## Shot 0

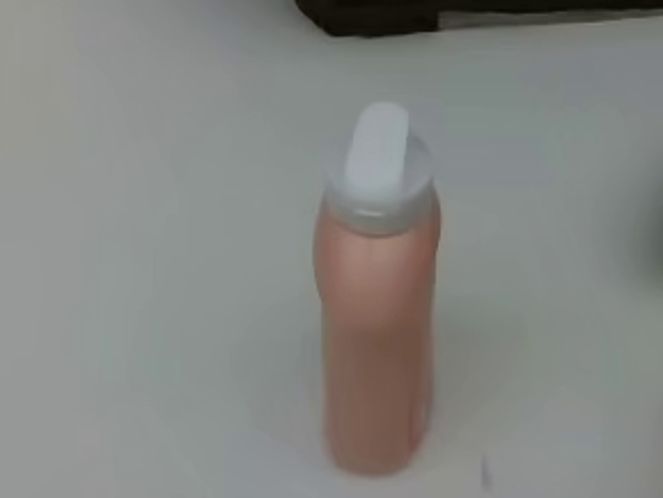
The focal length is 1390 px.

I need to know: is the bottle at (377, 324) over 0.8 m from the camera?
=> No.
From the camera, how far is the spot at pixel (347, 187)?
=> 0.333 m.
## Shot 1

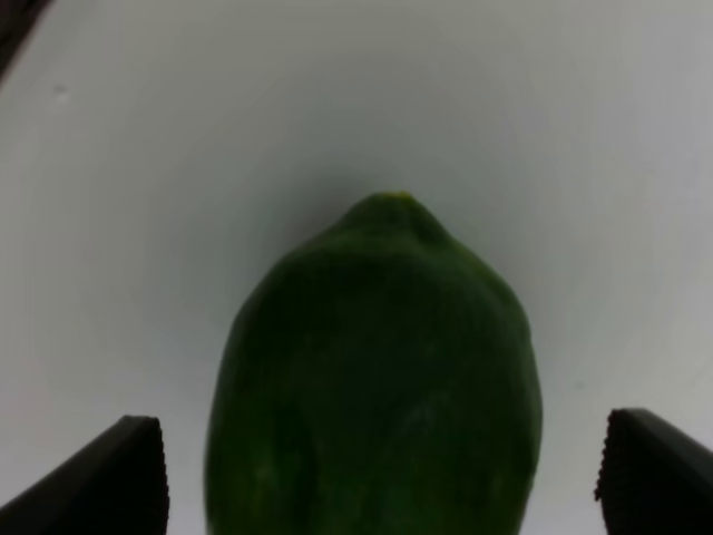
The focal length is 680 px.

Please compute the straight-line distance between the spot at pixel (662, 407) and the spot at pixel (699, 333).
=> 0.018 m.
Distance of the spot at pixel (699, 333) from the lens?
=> 0.142 m.
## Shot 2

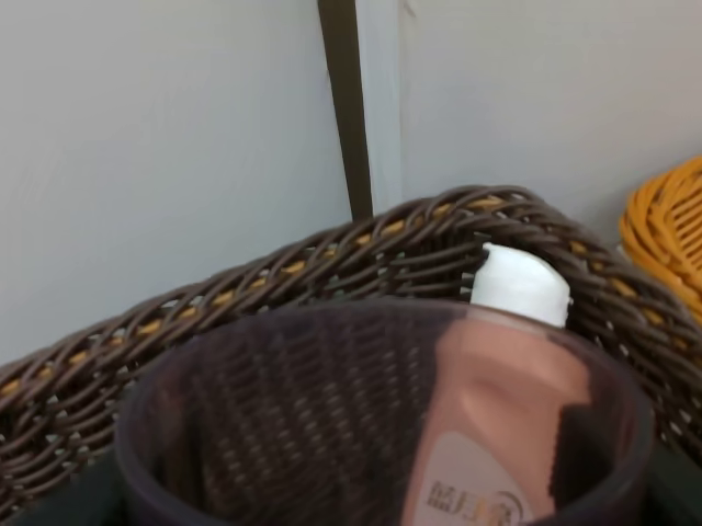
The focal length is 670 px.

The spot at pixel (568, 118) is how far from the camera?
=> 0.335 m.
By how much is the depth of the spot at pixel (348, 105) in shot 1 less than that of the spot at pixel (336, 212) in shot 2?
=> 0.175 m.
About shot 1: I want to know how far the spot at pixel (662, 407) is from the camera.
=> 0.146 m.
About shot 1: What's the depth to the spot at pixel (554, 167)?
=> 0.142 m.
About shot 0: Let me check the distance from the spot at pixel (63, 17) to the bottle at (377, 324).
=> 0.257 m.
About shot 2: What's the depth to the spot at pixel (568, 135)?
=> 0.341 m.
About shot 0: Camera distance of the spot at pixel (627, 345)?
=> 0.435 m.
